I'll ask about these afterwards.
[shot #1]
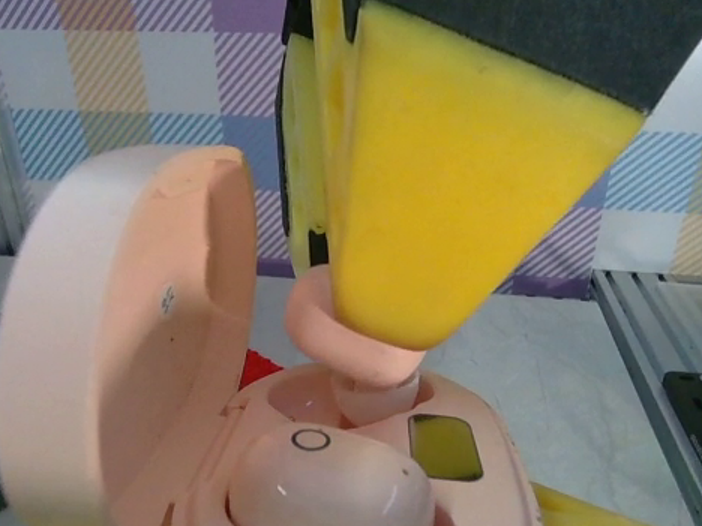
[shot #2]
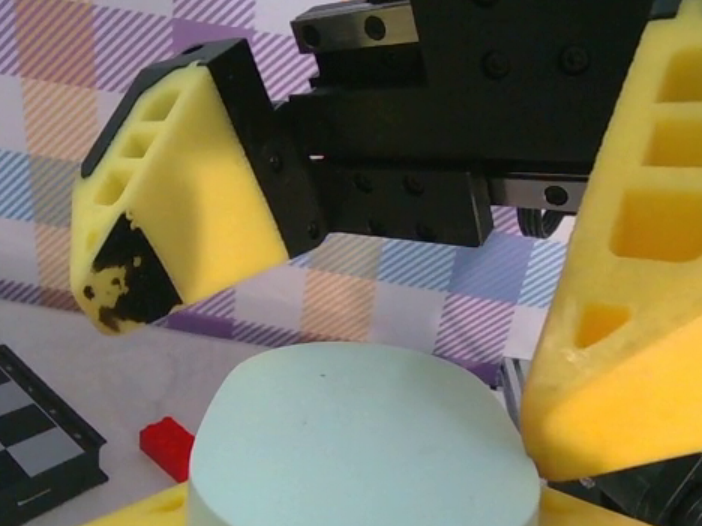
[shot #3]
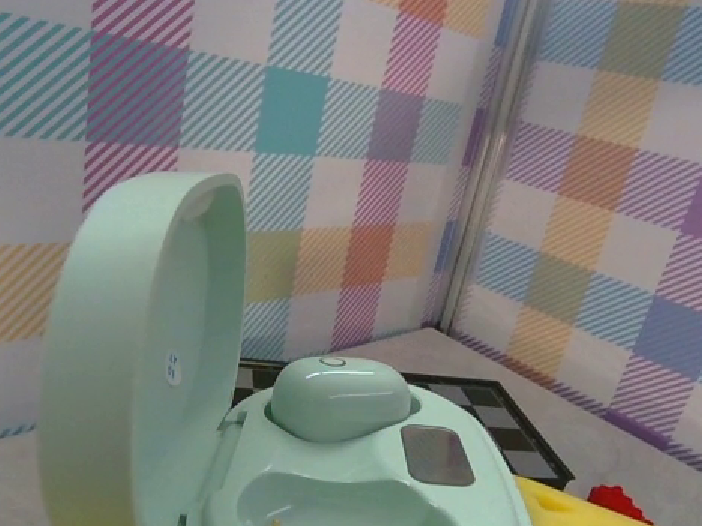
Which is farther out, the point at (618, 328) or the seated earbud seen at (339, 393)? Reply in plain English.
Of the point at (618, 328) and the seated earbud seen at (339, 393), the one farther from the camera is the point at (618, 328).
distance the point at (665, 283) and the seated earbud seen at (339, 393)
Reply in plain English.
A string stretched from the point at (665, 283) to the seated earbud seen at (339, 393) would measure 81.0 centimeters.
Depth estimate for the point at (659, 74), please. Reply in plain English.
Seen from the camera, the point at (659, 74) lies at a depth of 76.4 centimeters.
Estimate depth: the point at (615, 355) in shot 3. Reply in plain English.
Relative to the camera, the point at (615, 355) in shot 3 sits at a depth of 82.5 centimeters.
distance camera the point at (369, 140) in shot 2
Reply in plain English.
The estimated depth of the point at (369, 140) in shot 2 from the camera is 15.9 centimeters.
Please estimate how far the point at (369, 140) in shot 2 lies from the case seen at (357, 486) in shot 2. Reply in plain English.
The vector from the point at (369, 140) in shot 2 to the case seen at (357, 486) in shot 2 has a length of 11.6 centimeters.
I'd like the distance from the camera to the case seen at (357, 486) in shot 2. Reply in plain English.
The depth of the case seen at (357, 486) in shot 2 is 5.7 centimeters.
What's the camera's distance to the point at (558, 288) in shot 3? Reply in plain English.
The picture puts the point at (558, 288) in shot 3 at a depth of 87.6 centimeters.
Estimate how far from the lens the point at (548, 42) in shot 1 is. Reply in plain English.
The estimated depth of the point at (548, 42) in shot 1 from the camera is 6.3 centimeters.
